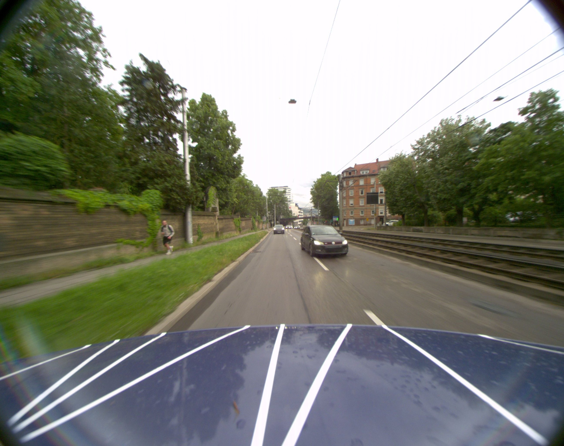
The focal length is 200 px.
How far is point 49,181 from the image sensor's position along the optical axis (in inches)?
227

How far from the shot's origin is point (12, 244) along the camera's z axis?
511 centimetres

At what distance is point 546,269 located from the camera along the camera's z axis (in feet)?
17.6

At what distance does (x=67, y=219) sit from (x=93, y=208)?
0.75 m

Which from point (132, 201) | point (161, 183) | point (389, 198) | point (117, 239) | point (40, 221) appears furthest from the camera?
point (389, 198)

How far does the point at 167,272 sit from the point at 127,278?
1064 millimetres

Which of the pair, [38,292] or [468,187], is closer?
[38,292]

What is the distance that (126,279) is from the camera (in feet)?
16.8

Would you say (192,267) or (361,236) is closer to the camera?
(192,267)

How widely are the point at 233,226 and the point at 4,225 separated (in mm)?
19840

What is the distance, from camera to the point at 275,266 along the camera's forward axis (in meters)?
7.82

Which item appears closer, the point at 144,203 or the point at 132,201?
the point at 132,201

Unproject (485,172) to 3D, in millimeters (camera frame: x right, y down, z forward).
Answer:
(19466, -5061, 19032)

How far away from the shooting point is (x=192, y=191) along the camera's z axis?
1191 cm

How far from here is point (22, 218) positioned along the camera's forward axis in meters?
5.32

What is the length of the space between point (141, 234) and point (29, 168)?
15.3ft

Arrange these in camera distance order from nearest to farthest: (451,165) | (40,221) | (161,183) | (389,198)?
(40,221) < (161,183) < (451,165) < (389,198)

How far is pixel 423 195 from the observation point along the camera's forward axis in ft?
99.1

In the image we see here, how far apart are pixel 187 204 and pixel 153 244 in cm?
321

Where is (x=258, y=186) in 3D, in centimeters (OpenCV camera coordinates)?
(-695, -1071, 5509)

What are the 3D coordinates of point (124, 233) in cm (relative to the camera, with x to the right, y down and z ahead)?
(-685, 35, 855)

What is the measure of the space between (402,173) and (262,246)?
27.6 meters

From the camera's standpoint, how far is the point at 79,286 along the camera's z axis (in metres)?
5.28
